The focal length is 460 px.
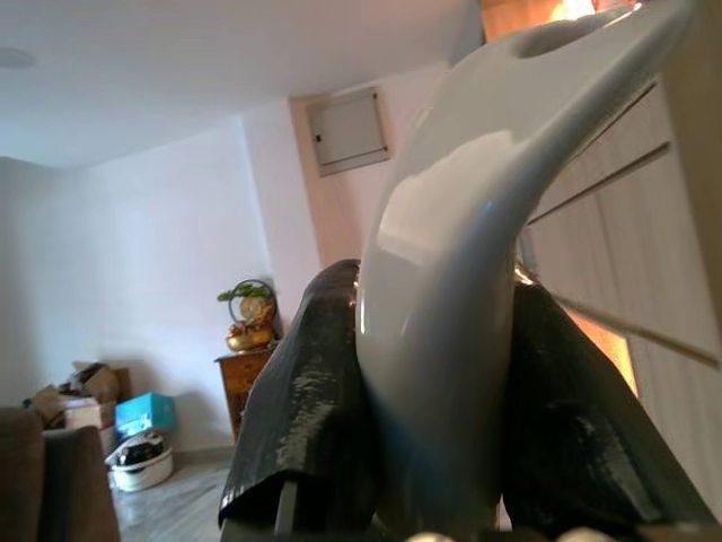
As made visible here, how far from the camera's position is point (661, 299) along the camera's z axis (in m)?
0.815

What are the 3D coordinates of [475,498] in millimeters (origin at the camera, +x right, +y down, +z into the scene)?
(16, 33, 63)

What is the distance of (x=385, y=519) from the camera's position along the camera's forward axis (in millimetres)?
63

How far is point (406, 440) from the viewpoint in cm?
6.1

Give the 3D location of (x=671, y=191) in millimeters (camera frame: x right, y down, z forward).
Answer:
(495, -117, 725)

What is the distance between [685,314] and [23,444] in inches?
46.45

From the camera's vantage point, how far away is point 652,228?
0.792 m

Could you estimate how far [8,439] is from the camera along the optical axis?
32.11 inches

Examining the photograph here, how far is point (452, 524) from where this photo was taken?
2.57 inches

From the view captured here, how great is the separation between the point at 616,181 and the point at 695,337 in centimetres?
31.8

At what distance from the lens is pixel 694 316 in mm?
733

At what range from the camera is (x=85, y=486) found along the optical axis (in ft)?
2.890

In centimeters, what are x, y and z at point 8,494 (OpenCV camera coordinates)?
(-60.6, 39.2, 77.9)

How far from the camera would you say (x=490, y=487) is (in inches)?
2.52
